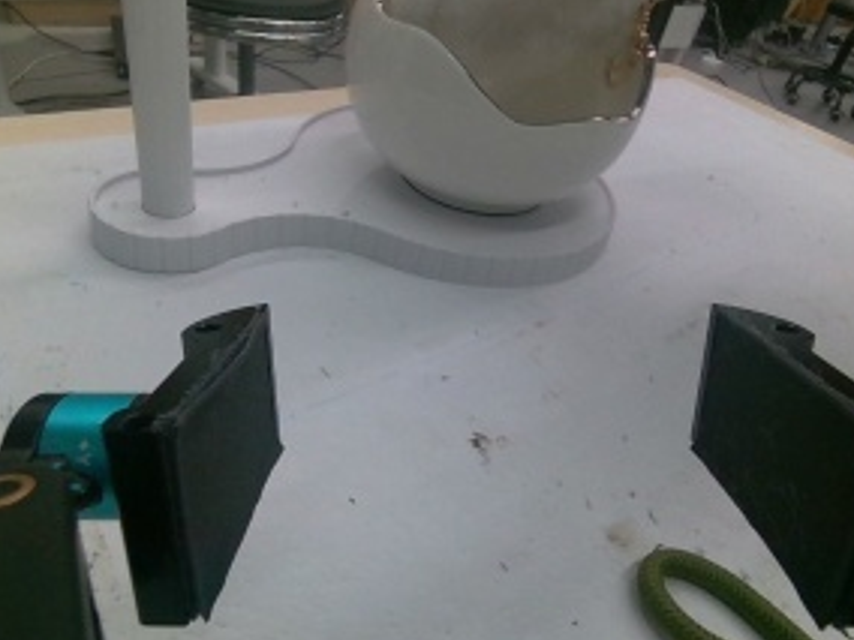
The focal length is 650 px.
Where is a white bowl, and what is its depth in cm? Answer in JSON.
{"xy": [494, 166], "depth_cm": 26.3}
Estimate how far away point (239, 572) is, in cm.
16.2
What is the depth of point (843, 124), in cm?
295.2
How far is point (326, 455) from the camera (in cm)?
19.6
